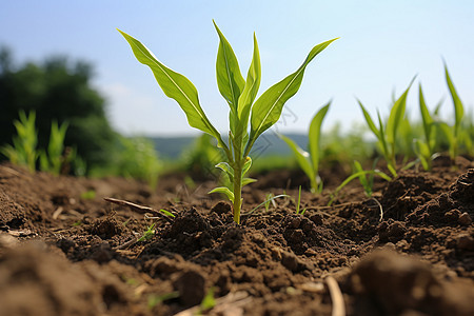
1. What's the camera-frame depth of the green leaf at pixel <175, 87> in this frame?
0.420 m
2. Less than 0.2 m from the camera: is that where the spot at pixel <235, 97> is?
Nope
